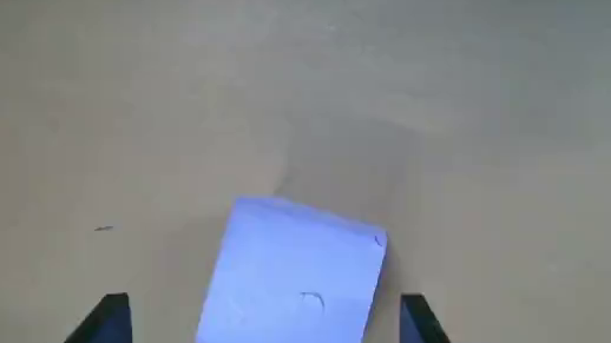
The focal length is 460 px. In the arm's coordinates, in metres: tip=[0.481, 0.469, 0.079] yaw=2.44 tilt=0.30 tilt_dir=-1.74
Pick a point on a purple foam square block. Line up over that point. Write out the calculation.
Purple foam square block: pixel (295, 294)
Spot straight below the gripper: (279, 288)
Offset right in the picture ≈ 0.006 m
Offset up in the picture ≈ -0.002 m
Picture right, in the arm's axes = (cos(yaw), sin(yaw)) = (cos(2.44), sin(2.44)) = (-0.764, 0.645)
Picture up, in the arm's axes = (-sin(yaw), cos(yaw)) = (-0.645, -0.764)
Move = offset right · picture right + offset up · picture up = 0.006 · (-0.764, 0.645) + (-0.002) · (-0.645, -0.764) = (-0.003, 0.005) m
Target = tip + move = (0.481, 0.469) + (-0.003, 0.005) = (0.478, 0.474) m
Length of the move = √((-0.003)² + 0.005²) = 0.006 m
Lined up before the move (within 0.02 m)? 0.006 < 0.02, so yes
